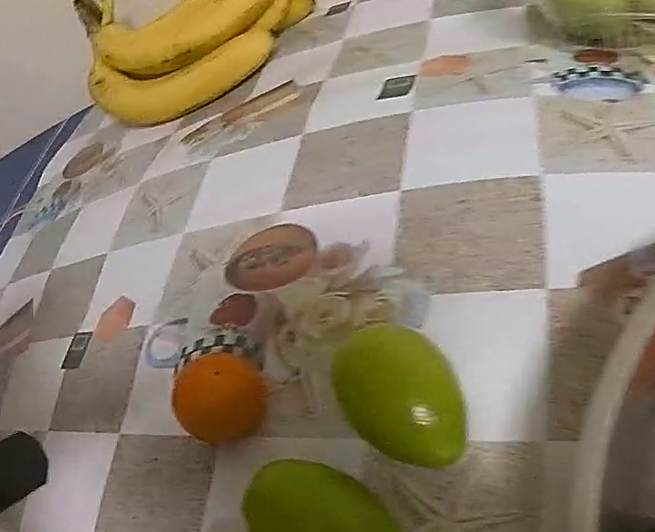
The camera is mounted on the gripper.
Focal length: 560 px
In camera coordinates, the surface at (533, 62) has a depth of 29.7 cm.
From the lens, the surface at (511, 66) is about 30.0 cm away.
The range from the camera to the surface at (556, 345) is 18.8 cm.
